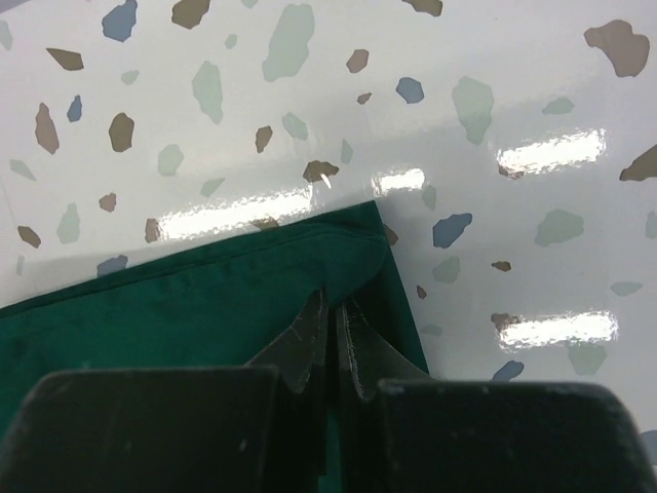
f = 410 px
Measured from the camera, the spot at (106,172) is 17 cm away.
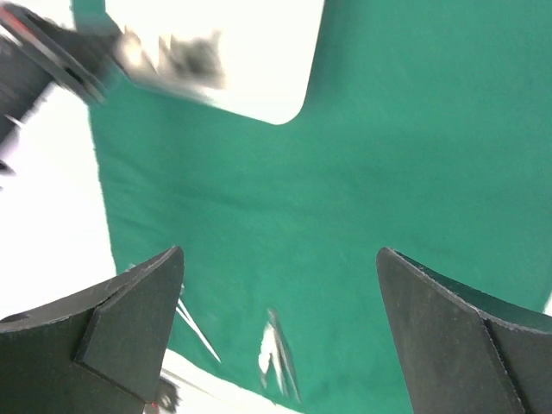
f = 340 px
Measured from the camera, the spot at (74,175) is 58 cm away.
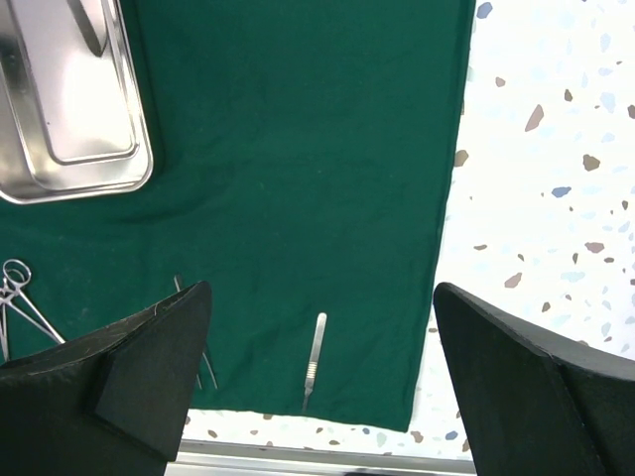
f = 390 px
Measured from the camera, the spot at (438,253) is 41 cm away.
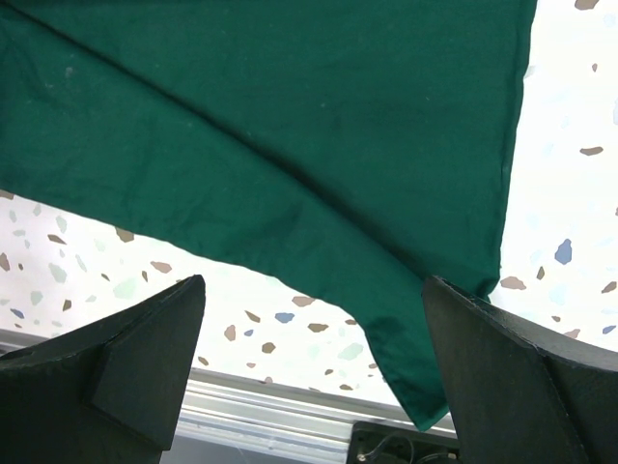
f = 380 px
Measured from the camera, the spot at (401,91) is 26 cm away.
